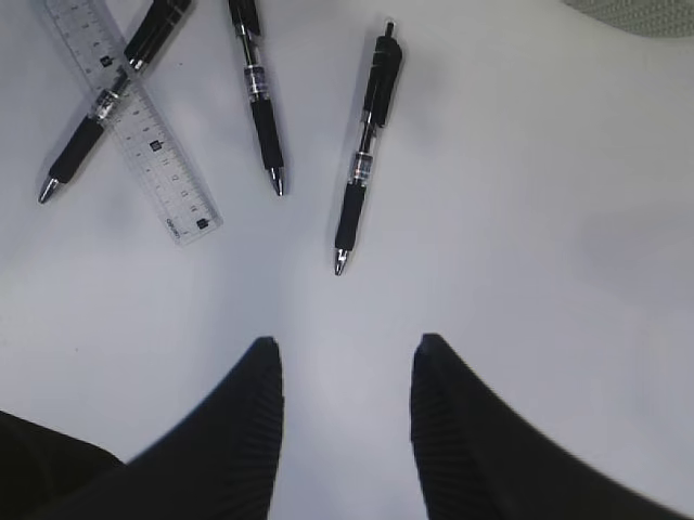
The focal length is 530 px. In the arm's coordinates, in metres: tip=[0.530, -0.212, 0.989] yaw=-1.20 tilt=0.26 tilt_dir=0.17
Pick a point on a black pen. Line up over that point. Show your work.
Black pen: at (386, 64)
Going straight down, the gripper lands at: (320, 225)
Gap right in the picture ≈ 0.038 m
Gap up in the picture ≈ 0.092 m
Picture right, in the arm's axes = (cos(yaw), sin(yaw)) = (cos(-1.20), sin(-1.20)) = (0.362, -0.932)
Picture up, in the arm's axes = (-sin(yaw), cos(yaw)) = (0.932, 0.362)
Move = gap right × picture right + gap up × picture up = 0.038 × (0.362, -0.932) + 0.092 × (0.932, 0.362) = (0.100, -0.002) m
Target = tip + move = (0.530, -0.212) + (0.100, -0.002) = (0.630, -0.214) m
Distance to move = √(0.100² + (-0.002)²) = 0.100 m
Lined up before moving (within 0.02 m)? 0.100 ≥ 0.02, so no
